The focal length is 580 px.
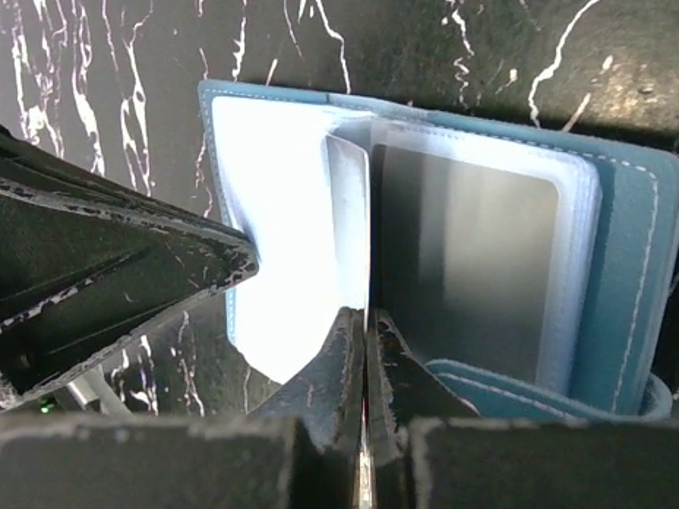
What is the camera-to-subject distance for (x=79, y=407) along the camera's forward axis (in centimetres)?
42.5

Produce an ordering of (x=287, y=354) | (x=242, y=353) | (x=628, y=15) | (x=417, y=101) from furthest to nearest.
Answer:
(x=242, y=353), (x=287, y=354), (x=417, y=101), (x=628, y=15)

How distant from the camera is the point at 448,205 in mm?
125

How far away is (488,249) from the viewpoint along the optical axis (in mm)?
120

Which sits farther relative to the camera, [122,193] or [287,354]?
[287,354]

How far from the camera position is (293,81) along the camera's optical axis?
6.92 inches

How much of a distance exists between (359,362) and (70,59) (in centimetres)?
26.6

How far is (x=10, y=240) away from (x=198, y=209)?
0.08 meters

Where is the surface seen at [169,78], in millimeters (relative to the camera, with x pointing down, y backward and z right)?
(-70, -230, -67)

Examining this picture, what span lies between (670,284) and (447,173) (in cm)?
5.0

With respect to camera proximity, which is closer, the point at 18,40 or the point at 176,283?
the point at 176,283

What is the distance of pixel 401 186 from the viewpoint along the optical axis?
13.5 centimetres

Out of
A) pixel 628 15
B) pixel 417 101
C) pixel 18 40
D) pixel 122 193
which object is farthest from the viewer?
pixel 18 40

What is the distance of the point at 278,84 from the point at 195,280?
68 mm

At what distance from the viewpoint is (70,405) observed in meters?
0.43

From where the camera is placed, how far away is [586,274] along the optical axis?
0.342 ft

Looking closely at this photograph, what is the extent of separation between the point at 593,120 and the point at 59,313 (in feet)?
0.51

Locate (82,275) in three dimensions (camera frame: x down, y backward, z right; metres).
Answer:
(0.006, -0.173, -0.076)

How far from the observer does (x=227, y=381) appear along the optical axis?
254 mm

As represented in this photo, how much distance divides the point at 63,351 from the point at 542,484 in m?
0.18

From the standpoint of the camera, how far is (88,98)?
29.2 cm

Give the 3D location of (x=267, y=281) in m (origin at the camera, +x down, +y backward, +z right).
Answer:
(0.009, -0.196, -0.024)

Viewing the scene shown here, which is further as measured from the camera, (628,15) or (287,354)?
(287,354)
